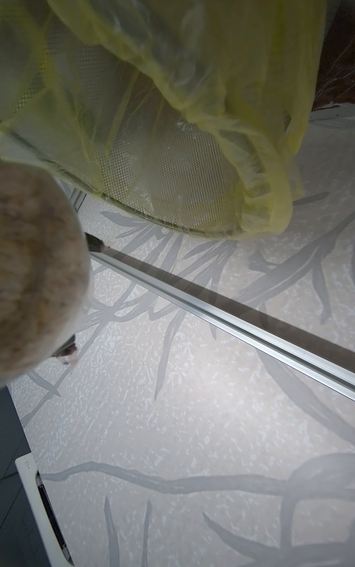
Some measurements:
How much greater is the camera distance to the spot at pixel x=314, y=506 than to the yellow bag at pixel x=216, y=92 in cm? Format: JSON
{"value_cm": 17.7}
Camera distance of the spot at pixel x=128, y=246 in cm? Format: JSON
{"value_cm": 57.2}
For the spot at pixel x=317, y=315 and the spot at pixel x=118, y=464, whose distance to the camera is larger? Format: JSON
{"value": "spot at pixel x=118, y=464"}
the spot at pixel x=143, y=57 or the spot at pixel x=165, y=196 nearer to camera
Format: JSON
{"value": "spot at pixel x=143, y=57"}
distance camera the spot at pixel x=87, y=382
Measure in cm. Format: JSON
{"value_cm": 51.1}
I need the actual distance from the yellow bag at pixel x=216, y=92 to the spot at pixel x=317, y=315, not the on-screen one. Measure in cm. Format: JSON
{"value_cm": 31.1}
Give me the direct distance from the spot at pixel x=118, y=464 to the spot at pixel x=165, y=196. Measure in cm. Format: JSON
{"value_cm": 51.7}
